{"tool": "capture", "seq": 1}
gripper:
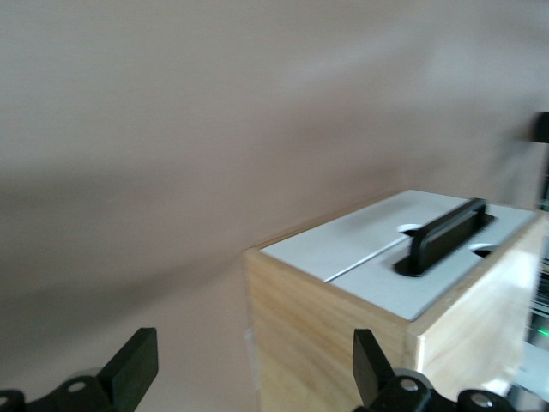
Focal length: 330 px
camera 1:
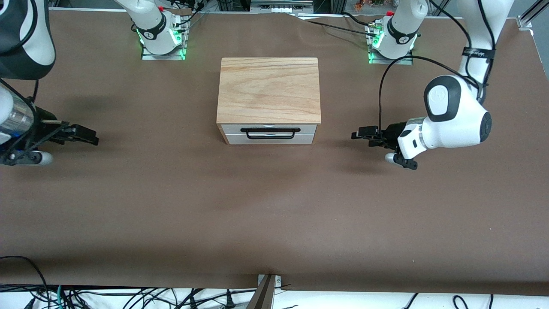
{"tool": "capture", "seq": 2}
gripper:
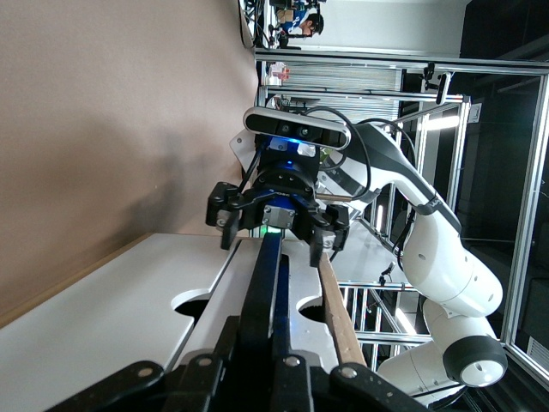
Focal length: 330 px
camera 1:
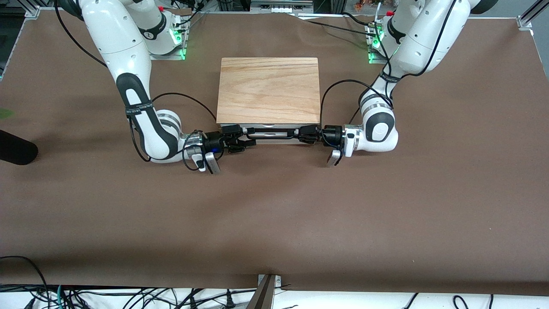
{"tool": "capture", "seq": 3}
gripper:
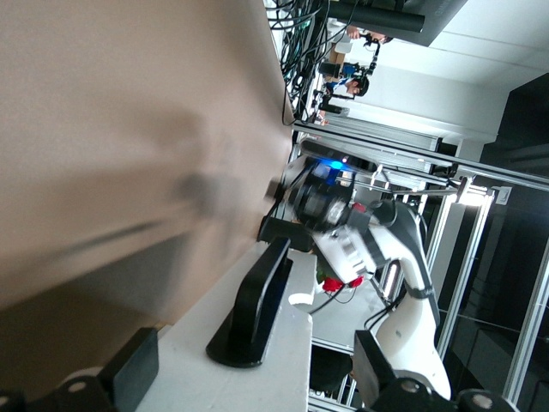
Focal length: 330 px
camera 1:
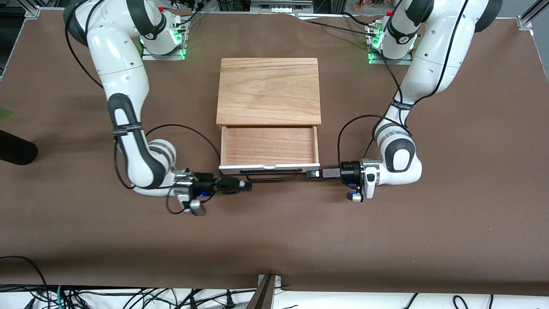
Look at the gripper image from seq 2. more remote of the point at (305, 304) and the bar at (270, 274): The point at (305, 304).
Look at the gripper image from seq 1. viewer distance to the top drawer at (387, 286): 290 millimetres.
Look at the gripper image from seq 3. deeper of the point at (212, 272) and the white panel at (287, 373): The point at (212, 272).
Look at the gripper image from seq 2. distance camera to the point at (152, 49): 387 millimetres.
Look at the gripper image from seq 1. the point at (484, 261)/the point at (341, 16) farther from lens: The point at (341, 16).
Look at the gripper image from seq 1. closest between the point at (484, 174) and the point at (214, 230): The point at (214, 230).
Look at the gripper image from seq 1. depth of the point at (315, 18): 374 millimetres.
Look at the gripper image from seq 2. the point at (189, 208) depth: 558 millimetres.
